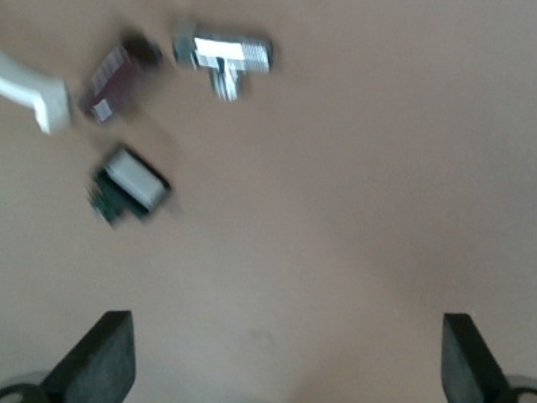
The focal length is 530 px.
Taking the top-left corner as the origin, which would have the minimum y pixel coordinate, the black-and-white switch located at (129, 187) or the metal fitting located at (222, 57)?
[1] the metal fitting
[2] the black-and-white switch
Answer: [1] the metal fitting
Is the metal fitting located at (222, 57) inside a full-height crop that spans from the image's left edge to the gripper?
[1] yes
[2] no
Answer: [1] yes
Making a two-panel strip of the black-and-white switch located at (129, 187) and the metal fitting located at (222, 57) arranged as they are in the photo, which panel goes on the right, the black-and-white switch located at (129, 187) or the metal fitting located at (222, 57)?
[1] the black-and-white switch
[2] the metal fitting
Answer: [2] the metal fitting
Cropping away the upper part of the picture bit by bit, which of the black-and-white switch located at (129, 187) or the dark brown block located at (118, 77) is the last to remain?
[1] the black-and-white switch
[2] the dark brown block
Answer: [1] the black-and-white switch
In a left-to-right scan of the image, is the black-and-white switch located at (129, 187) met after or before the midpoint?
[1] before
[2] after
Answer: [1] before
